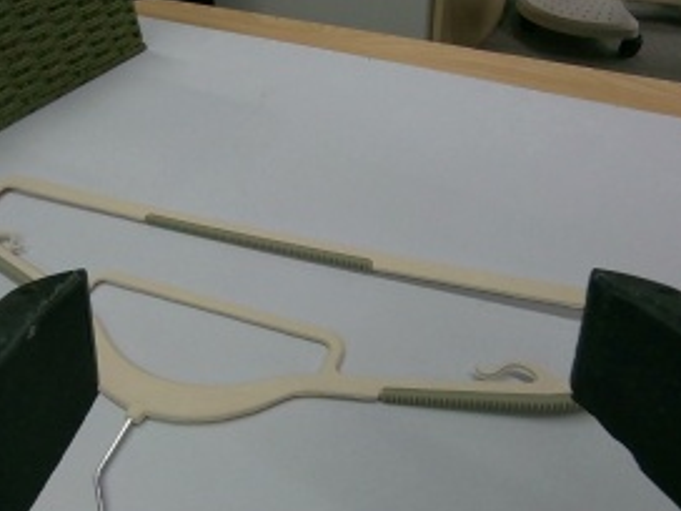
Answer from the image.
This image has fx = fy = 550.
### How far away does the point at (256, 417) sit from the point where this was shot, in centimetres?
23.7 cm

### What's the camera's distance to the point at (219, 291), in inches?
11.5 in

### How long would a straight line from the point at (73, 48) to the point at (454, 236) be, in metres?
0.378 m

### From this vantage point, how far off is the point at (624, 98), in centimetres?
45.0 cm

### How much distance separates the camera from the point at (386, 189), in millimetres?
350 mm

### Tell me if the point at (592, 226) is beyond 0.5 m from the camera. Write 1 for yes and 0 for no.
0

